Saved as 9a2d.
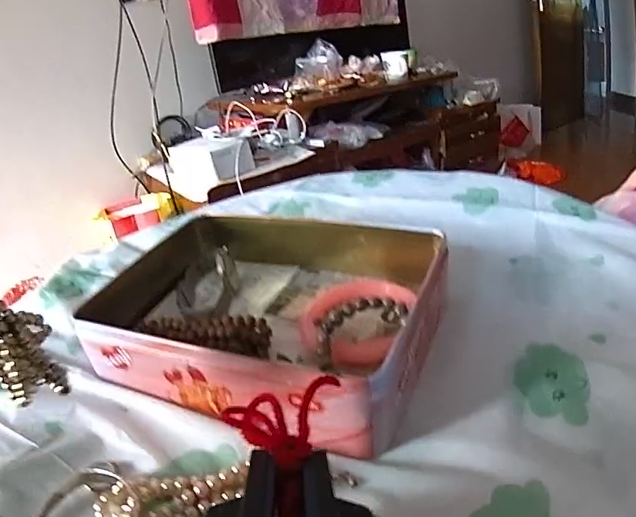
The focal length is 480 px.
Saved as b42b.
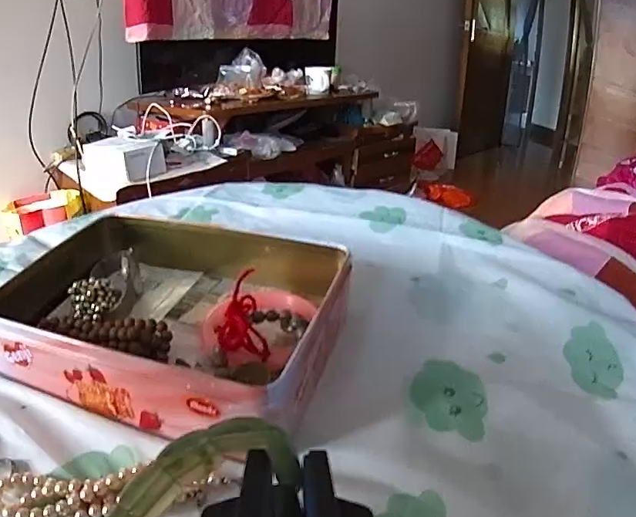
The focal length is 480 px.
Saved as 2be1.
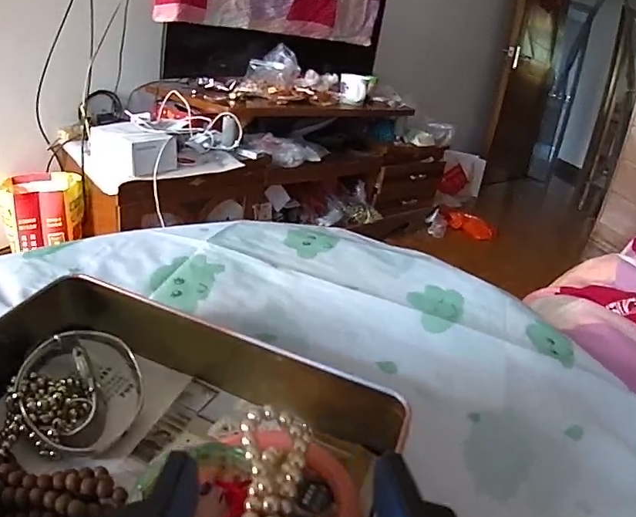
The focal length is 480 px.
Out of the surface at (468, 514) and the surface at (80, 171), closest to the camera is the surface at (468, 514).
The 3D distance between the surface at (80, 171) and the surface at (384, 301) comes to 1136 mm.
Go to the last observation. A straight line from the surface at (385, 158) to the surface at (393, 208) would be 241 mm long.
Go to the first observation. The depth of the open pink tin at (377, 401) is 189 mm.
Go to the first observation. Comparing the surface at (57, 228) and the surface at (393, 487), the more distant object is the surface at (57, 228).
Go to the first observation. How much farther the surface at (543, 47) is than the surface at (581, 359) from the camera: 2444 mm.
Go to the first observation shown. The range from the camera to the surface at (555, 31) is 2754 mm.
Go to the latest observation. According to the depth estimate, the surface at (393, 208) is 1875 mm from the camera.
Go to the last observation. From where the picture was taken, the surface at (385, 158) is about 1706 mm away.
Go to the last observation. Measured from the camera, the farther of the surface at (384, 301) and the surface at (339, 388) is the surface at (384, 301).
